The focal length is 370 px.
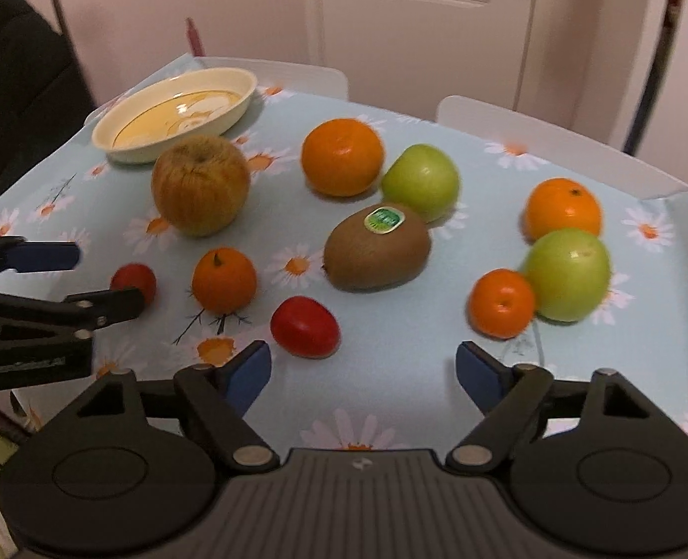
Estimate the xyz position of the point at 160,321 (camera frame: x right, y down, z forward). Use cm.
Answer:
(-11.6, 2.7, 21.4)

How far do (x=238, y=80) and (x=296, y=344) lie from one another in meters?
0.363

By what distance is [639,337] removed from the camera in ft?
0.600

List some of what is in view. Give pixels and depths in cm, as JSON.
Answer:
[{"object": "large yellow-red apple", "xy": [199, 184], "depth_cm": 21.6}, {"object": "cream oval dish", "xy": [236, 106], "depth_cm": 32.4}, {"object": "kiwi", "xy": [377, 251], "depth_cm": 20.0}]

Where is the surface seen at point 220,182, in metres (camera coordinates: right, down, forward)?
(-0.079, -0.061, 0.224)

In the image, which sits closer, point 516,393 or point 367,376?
point 516,393

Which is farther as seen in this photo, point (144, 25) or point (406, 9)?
point (406, 9)

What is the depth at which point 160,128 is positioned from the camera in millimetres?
373

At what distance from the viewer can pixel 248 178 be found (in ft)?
0.806

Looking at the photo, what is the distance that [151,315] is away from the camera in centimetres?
21.8

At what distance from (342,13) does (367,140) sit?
1.213 m

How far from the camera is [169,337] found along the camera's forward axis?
0.207m

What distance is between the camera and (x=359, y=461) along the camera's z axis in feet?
0.190

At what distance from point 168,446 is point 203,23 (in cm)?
117.4

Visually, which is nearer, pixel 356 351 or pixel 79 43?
pixel 356 351

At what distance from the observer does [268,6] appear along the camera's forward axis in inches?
39.74

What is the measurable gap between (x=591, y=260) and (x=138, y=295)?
25.0cm

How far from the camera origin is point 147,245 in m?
0.258
